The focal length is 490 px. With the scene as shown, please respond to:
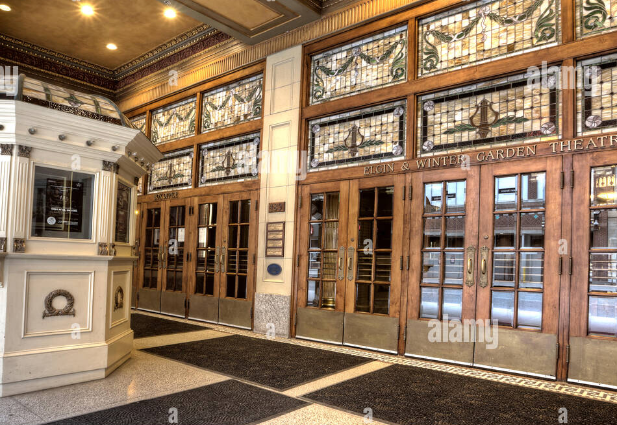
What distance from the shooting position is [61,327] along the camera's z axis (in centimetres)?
378

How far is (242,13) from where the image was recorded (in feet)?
22.8

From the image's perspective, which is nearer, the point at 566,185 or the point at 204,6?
the point at 566,185

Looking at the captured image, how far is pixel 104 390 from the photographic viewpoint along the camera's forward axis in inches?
146

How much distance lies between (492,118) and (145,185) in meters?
6.96

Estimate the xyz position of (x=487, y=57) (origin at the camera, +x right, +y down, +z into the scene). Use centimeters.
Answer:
(193, -169, 546)

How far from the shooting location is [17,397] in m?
3.42

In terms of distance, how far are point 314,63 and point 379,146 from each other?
180 centimetres

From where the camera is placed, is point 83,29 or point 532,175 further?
point 83,29

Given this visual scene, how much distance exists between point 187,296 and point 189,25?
4758mm

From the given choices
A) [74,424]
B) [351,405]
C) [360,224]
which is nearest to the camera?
[74,424]

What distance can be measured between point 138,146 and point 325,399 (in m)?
2.74

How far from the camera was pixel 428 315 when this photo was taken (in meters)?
5.62

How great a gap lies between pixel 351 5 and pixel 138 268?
20.7ft

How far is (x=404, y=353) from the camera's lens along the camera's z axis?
575 cm

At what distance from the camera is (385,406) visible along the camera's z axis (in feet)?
12.2

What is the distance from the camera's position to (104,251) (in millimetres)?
4046

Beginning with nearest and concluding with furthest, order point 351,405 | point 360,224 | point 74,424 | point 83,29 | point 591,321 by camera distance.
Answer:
point 74,424 < point 351,405 < point 591,321 < point 360,224 < point 83,29

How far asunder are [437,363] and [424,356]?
18 cm

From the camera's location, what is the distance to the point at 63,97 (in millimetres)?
3969

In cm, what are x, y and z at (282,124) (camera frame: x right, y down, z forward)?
(-40, -130, 728)

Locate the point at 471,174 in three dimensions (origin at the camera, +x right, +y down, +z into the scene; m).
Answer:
(1.73, -0.41, 5.41)

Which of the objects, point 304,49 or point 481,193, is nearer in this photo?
point 481,193
